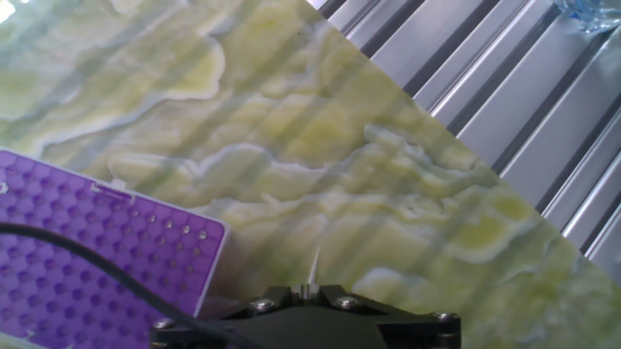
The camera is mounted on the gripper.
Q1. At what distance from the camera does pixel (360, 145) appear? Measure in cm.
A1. Approximately 29.0 centimeters.

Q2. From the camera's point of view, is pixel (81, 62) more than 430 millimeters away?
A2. nope

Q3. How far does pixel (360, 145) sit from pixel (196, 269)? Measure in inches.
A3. Roughly 5.2 inches in a straight line.

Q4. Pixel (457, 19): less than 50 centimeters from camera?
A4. yep

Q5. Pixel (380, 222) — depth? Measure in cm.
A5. About 28.2 centimeters.

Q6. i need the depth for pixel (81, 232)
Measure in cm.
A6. It's about 21.7 centimeters away.

